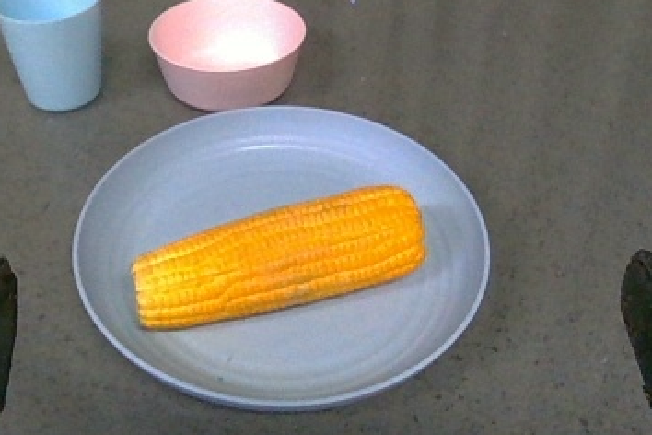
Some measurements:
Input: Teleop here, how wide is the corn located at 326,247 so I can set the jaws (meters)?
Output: 0.048 meters
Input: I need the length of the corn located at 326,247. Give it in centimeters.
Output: 15.0 centimeters
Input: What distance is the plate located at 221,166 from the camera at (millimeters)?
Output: 479 millimeters
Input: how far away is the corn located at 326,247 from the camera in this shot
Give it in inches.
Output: 14.5 inches
